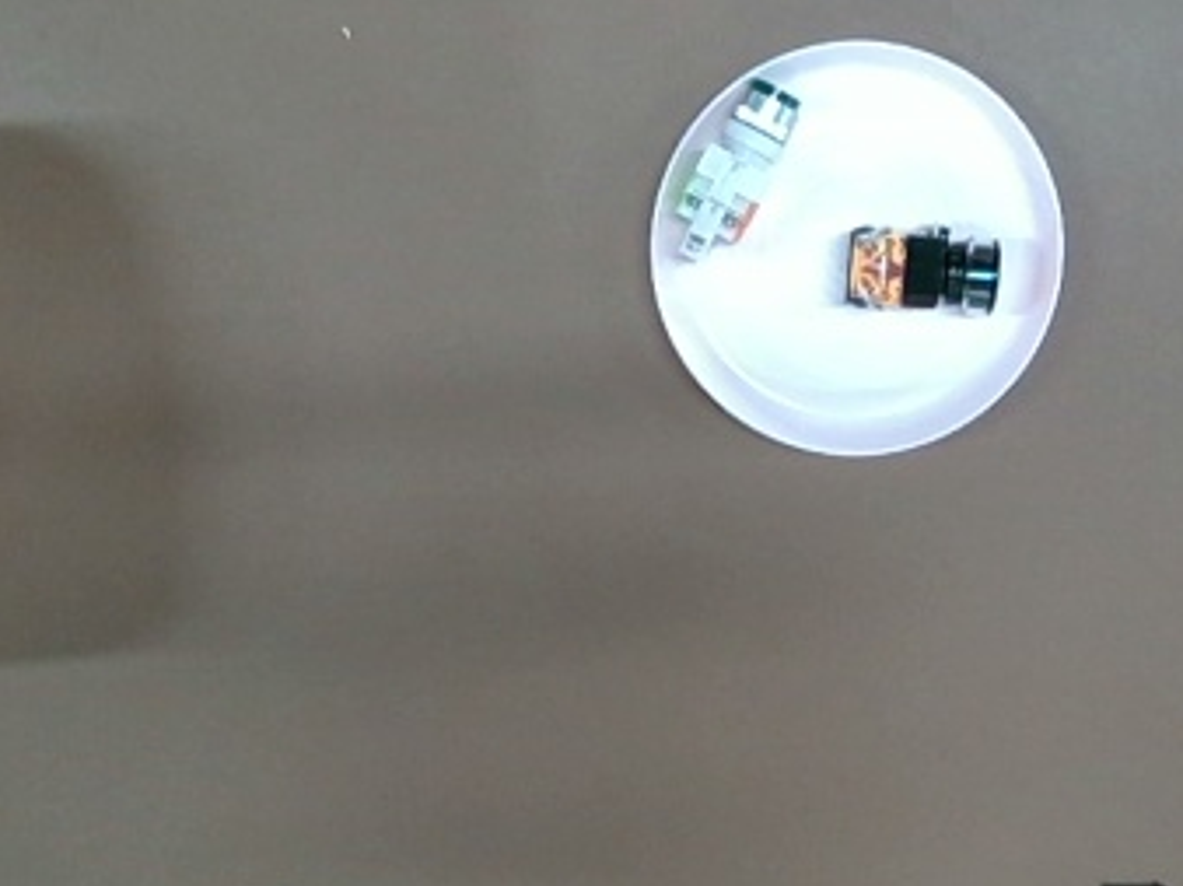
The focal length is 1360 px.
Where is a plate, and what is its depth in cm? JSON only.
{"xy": [908, 145], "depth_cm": 60.9}
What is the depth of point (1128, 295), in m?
0.62
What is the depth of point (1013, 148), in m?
0.60
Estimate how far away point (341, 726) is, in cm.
67.0
